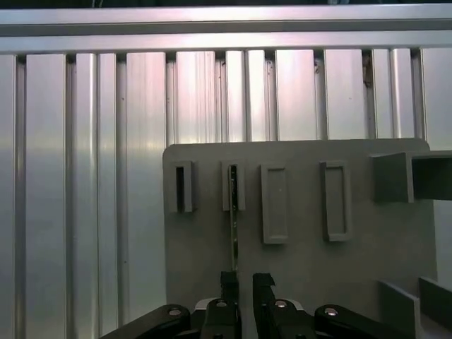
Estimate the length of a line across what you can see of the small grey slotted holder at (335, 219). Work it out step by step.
Real size ~ 20.6 cm
Edges: (166, 240), (434, 238)
Size in the image = sqrt((434 - 166)**2 + (240 - 238)**2) = 268 px
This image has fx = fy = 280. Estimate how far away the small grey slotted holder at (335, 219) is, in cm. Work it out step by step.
Distance from the camera = focal length * real size / size in the image = 280 * 20.6 / 268 = 21.5 cm
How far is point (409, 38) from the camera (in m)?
0.226
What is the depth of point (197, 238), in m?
0.210
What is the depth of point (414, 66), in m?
0.228
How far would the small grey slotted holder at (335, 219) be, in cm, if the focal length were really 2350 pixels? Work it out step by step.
Distance from the camera = focal length * real size / size in the image = 2350 * 20.6 / 268 = 180.6 cm
